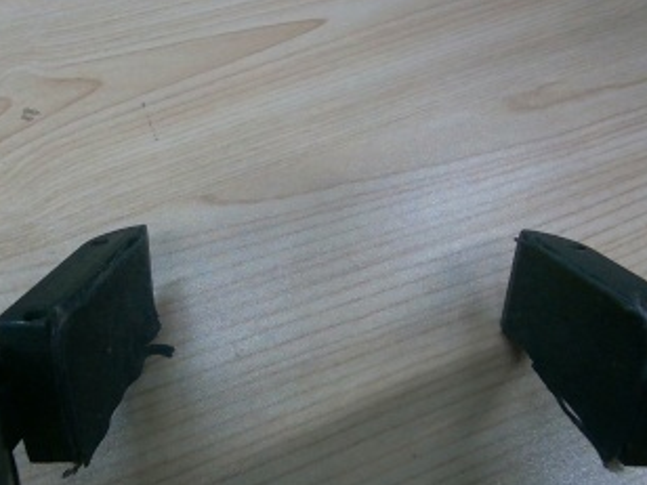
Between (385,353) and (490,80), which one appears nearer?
(385,353)

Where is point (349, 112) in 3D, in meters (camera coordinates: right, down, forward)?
(0.009, -0.048, 0.167)

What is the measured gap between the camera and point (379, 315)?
0.448 ft

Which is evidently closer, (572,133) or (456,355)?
(456,355)

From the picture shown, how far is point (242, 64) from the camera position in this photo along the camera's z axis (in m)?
0.174

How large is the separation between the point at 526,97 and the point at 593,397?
0.127 meters

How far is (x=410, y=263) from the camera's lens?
0.473ft

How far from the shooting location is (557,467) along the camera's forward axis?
4.87 inches

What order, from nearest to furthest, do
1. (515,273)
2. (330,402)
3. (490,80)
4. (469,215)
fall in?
(515,273), (330,402), (469,215), (490,80)

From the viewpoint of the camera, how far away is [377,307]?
13.8cm

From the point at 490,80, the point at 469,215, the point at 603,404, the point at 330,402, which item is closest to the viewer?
the point at 603,404

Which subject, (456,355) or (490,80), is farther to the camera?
(490,80)

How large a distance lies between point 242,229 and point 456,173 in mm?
75

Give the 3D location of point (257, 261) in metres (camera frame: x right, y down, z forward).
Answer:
(-0.021, 0.006, 0.141)

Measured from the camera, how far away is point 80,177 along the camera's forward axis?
14.9cm

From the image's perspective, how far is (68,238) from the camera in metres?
0.140

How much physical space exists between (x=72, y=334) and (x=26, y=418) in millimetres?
15

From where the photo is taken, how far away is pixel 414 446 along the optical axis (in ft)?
0.403

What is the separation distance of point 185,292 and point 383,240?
6.3cm

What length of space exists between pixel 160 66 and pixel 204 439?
13.5cm

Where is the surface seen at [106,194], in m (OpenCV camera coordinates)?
(-0.073, -0.016, 0.147)

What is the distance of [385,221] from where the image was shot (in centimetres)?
15.0

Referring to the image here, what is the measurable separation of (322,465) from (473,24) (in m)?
0.176
